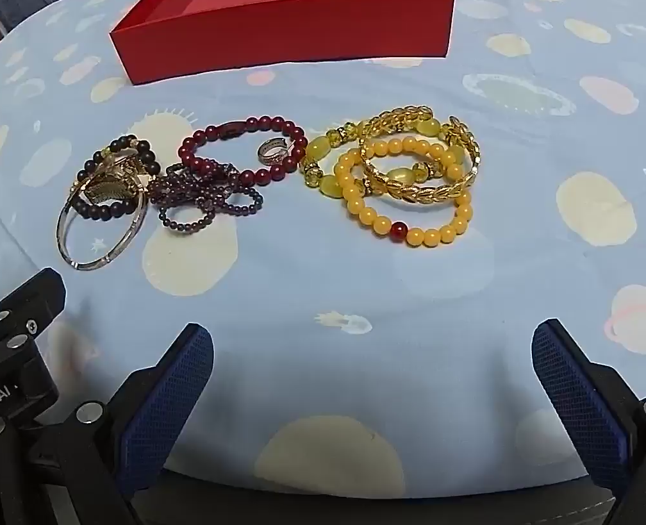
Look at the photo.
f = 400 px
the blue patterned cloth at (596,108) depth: 7.9 inches
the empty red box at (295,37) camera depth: 9.1 inches
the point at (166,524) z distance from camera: 4.7 inches
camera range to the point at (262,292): 6.5 inches
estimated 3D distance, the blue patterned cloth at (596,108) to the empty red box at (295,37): 8.1 inches
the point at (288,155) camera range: 7.8 inches
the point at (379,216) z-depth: 6.7 inches
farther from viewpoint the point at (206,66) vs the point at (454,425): the point at (206,66)
